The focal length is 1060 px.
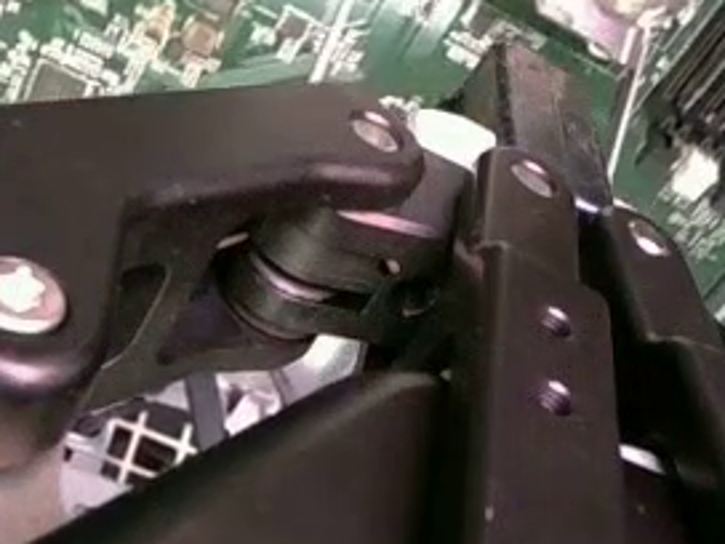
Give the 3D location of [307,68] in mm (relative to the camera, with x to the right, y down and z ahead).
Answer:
(-12, -46, 236)

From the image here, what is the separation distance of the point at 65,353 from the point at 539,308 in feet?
0.143

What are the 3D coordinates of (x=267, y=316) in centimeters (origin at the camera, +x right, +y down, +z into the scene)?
(-1.0, 0.5, 11.5)

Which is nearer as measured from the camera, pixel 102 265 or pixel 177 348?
pixel 102 265

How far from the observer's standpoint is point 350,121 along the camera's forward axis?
0.385 ft

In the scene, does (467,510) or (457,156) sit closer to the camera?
(467,510)

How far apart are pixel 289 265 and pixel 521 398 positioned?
0.037 meters

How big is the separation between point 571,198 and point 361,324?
30 millimetres

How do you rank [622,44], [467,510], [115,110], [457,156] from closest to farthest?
[467,510]
[115,110]
[457,156]
[622,44]

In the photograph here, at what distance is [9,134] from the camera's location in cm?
8.9

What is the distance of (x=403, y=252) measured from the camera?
0.116m

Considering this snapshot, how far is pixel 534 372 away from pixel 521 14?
0.151 meters

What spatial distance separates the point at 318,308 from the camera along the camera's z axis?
0.381 ft

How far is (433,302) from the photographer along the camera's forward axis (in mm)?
119

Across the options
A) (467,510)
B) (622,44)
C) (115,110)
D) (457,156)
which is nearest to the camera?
(467,510)

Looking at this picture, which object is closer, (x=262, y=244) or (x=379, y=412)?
(x=379, y=412)

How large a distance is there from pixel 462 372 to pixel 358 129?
0.038 metres

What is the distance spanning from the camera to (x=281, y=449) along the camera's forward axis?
79 millimetres

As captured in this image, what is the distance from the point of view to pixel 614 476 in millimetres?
81

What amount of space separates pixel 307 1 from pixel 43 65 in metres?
0.063

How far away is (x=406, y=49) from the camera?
23.1 cm

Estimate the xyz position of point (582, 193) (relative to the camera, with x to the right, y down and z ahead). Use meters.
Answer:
(0.028, -0.010, 0.134)

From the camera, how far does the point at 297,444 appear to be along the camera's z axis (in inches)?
3.16
